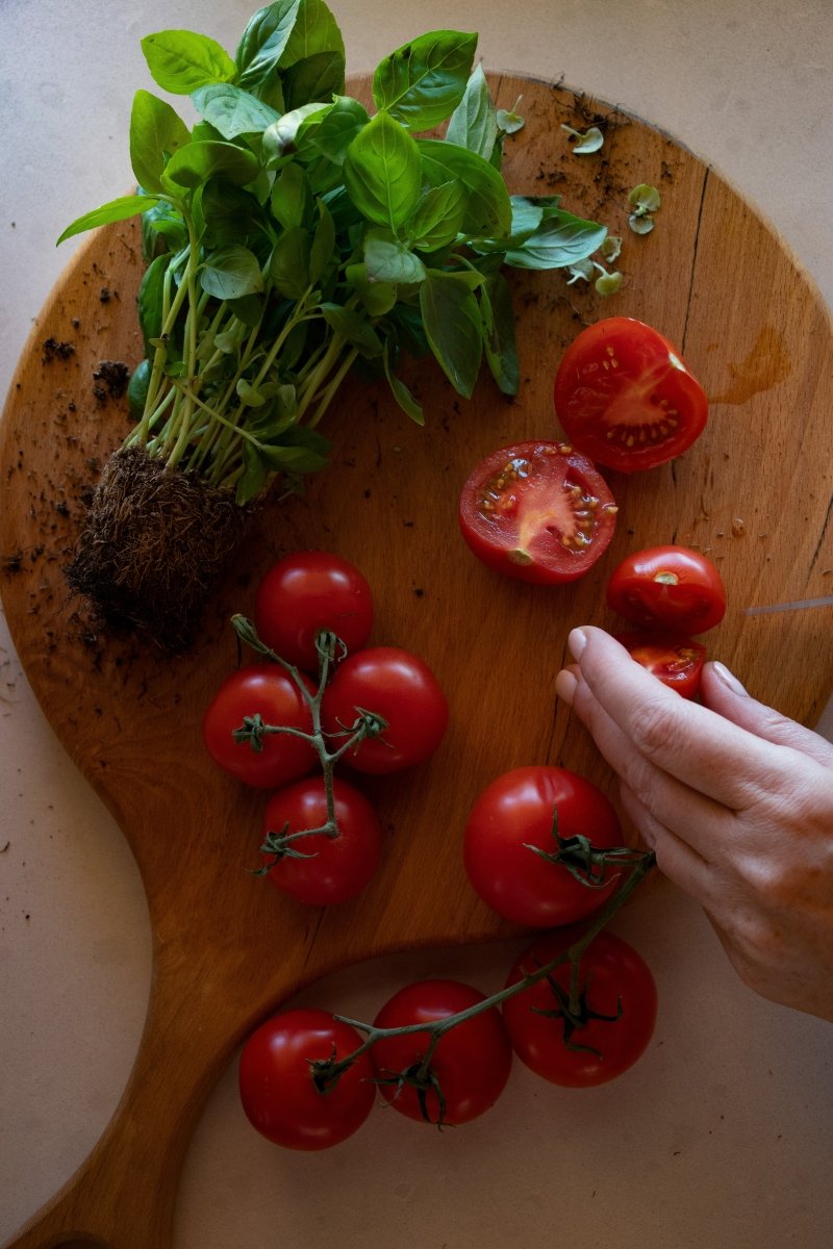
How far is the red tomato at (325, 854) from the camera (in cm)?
50.6
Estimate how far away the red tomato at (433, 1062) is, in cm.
51.0
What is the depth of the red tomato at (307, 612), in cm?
51.8
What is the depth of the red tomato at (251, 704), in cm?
51.0
